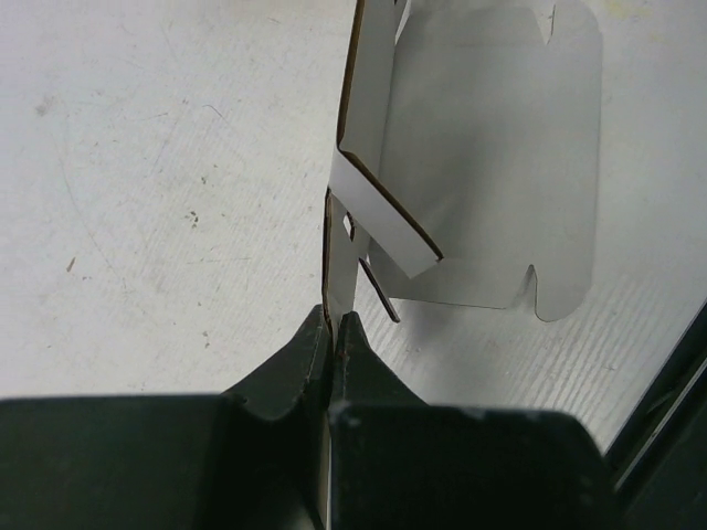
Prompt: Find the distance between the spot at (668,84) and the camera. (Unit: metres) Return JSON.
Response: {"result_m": 0.201}

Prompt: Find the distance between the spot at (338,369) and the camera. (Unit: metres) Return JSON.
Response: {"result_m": 0.096}

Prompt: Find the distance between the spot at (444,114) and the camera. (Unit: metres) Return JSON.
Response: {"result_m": 0.235}

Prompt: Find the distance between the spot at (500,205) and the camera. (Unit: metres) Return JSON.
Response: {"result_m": 0.222}

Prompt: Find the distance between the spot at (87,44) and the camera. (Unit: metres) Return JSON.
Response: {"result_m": 0.324}

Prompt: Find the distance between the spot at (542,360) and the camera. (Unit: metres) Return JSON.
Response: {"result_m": 0.212}

